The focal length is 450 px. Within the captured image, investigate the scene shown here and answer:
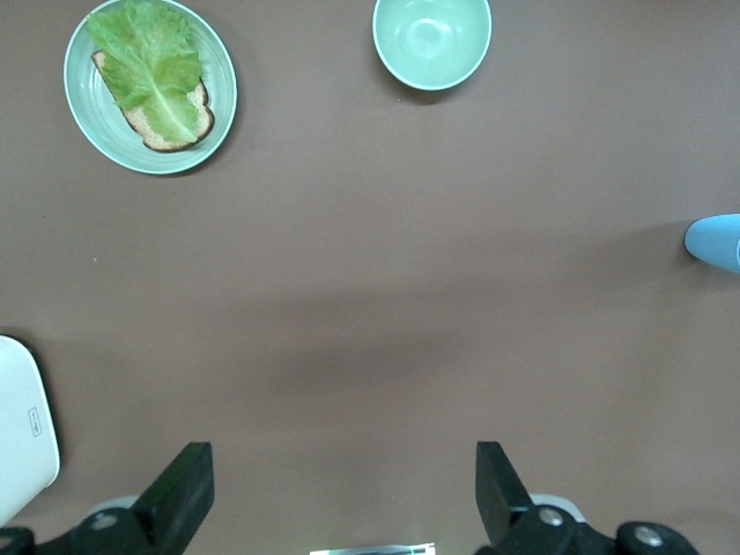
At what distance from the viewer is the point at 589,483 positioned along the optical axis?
689 mm

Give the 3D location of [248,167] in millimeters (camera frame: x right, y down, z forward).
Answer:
(-161, -148, 573)

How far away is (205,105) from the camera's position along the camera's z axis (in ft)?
1.781

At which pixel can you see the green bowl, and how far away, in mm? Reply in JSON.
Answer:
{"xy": [433, 41], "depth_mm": 541}

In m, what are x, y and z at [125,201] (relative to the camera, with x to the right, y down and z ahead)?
(-0.321, -0.104, 0.575)

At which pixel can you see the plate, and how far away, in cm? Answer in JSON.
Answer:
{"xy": [98, 139], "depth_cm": 54.1}

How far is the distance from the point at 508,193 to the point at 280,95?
1.046 feet

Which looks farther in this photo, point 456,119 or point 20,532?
point 456,119

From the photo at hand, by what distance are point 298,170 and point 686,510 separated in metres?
0.790

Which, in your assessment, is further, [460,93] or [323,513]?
[323,513]

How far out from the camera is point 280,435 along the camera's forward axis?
25.59 inches

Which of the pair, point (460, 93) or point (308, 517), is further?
point (308, 517)

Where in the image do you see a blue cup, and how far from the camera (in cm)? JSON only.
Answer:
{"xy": [717, 241], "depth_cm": 55.5}

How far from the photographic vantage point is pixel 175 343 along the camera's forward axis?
61.6 cm

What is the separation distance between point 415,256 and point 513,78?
25.8 centimetres

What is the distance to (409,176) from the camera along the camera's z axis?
58.4cm

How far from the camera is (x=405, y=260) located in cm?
60.6

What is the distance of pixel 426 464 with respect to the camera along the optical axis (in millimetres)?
670

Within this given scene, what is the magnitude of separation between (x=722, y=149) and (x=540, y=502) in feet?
1.840

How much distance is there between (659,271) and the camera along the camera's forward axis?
62.5 cm
